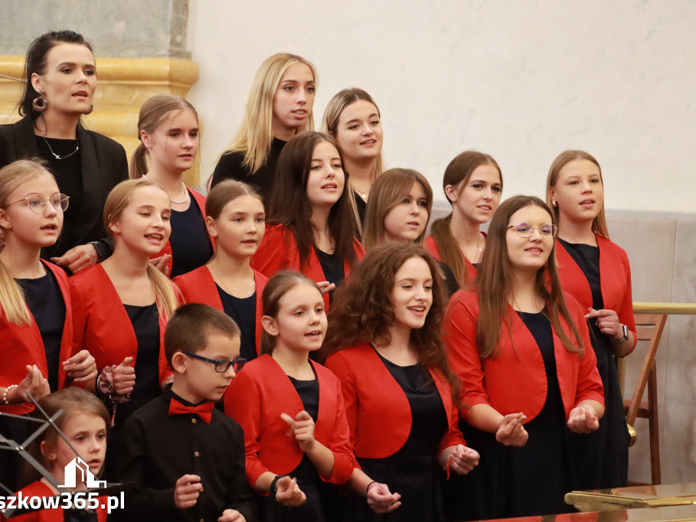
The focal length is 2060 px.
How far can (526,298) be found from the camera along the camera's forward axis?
6887 millimetres

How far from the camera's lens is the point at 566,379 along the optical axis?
668cm

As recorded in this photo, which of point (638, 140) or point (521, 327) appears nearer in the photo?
point (521, 327)

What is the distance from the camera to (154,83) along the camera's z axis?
429 inches

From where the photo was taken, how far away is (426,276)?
639 cm

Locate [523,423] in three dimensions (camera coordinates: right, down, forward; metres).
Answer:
(0.56, 0.52, 6.62)

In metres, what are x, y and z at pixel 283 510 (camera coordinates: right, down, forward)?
(-0.18, 0.70, 5.75)

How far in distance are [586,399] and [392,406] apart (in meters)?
0.93

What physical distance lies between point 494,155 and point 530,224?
3.92 meters

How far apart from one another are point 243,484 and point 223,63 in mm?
6169

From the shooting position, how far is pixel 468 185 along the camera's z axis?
763 cm

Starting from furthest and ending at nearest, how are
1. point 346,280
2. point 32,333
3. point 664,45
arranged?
point 664,45, point 346,280, point 32,333

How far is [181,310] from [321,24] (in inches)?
225

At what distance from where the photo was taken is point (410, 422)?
6.17 meters

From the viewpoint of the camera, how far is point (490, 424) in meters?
6.43

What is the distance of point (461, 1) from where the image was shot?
1080cm

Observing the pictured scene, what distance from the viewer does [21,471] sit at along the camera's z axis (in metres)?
5.29

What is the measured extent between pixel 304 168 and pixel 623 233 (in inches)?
139

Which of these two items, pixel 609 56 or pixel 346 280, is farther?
pixel 609 56

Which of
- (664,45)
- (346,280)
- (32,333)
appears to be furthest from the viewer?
(664,45)

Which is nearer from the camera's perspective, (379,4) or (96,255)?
(96,255)

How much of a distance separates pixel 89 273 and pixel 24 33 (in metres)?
5.44

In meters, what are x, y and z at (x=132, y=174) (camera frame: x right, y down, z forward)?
(-0.78, -0.32, 7.50)
